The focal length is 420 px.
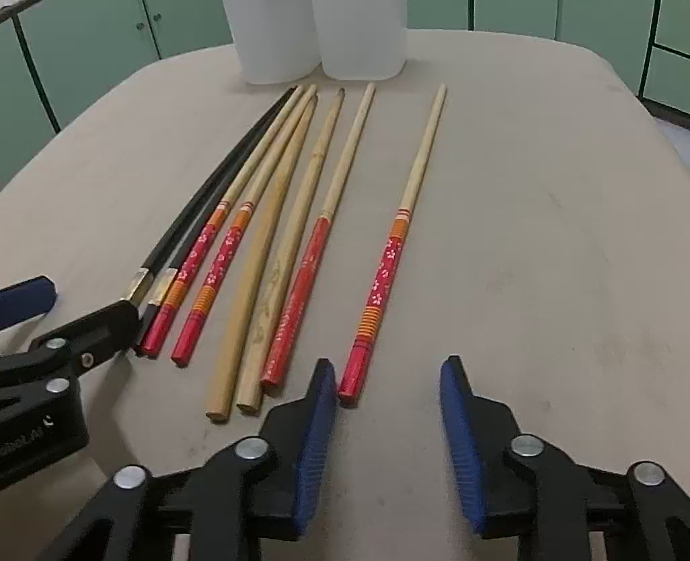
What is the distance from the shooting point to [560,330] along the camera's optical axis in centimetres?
13.0

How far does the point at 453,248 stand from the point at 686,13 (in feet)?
5.05

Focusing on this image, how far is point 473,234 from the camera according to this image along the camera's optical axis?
0.17 metres

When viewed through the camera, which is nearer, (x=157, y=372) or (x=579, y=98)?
(x=157, y=372)

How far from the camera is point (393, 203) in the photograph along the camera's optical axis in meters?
0.19

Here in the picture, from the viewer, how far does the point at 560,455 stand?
0.07 m

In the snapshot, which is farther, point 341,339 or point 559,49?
point 559,49

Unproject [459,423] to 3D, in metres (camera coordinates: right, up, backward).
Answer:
(0.027, -0.034, -0.092)

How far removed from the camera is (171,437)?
126mm

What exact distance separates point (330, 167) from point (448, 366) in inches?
5.56

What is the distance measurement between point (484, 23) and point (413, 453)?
1.74 m

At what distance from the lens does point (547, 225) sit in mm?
165

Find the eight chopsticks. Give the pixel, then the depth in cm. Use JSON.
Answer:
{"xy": [321, 236], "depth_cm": 17.6}

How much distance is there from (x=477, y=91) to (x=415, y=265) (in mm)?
179

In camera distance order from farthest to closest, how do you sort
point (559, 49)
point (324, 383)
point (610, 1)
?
point (610, 1) → point (559, 49) → point (324, 383)

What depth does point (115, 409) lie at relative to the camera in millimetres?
136

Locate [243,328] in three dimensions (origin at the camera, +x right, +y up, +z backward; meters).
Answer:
(-0.038, -0.018, -0.151)

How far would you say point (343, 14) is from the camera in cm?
25.5
